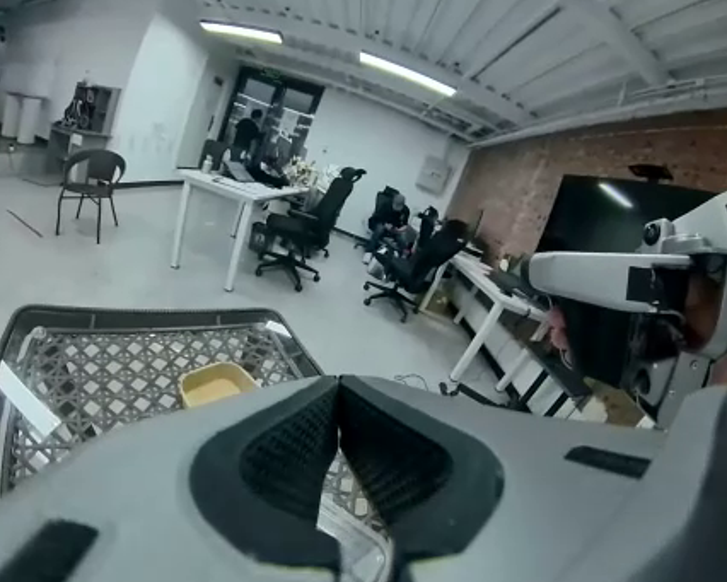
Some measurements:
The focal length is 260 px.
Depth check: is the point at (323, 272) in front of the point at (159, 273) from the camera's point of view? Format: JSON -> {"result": false}
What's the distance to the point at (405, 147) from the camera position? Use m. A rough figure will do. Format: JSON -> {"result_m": 4.3}
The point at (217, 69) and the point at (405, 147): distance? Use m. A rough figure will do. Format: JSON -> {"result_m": 3.7}
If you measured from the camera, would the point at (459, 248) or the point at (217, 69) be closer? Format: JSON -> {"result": "point at (459, 248)"}
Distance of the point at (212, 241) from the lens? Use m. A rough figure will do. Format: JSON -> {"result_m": 2.3}
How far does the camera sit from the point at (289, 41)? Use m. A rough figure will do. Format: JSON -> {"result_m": 2.7}
